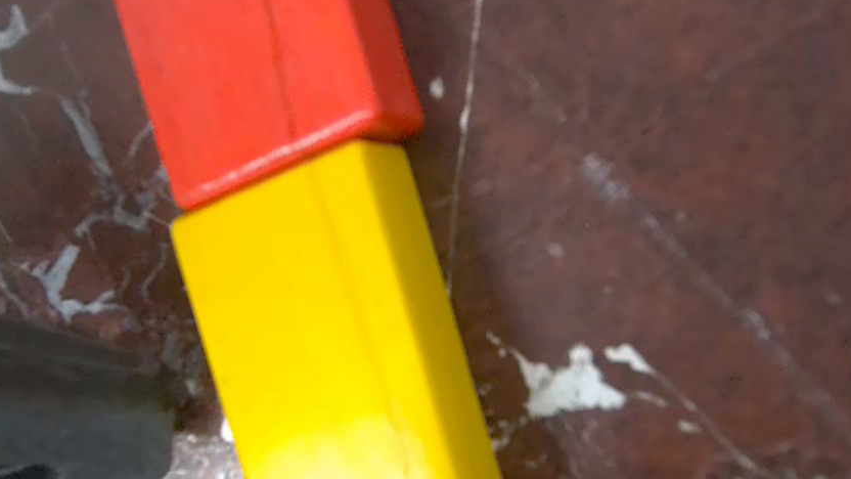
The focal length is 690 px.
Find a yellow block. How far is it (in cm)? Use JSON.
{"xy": [309, 258], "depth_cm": 7.9}
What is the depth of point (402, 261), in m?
0.077
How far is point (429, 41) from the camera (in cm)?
8.5
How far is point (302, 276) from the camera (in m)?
0.080
